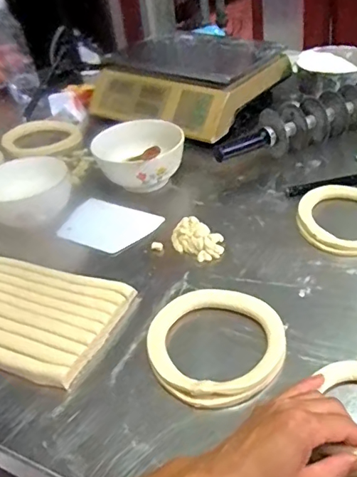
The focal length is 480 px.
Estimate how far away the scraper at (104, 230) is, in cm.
72.7
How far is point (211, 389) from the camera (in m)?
0.517
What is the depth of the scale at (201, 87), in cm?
103.8
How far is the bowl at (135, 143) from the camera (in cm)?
79.7
